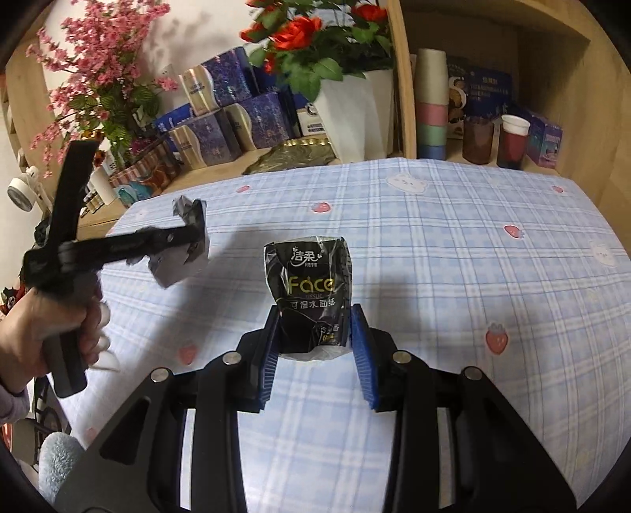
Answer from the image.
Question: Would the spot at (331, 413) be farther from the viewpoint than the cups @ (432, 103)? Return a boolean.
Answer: false

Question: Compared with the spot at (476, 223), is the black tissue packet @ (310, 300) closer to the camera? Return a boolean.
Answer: true

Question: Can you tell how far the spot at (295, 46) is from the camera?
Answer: 0.243 metres

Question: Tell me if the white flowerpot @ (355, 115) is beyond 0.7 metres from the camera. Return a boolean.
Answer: false

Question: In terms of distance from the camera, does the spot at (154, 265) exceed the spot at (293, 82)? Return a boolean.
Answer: false

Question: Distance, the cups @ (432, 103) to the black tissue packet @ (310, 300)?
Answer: 0.415 metres

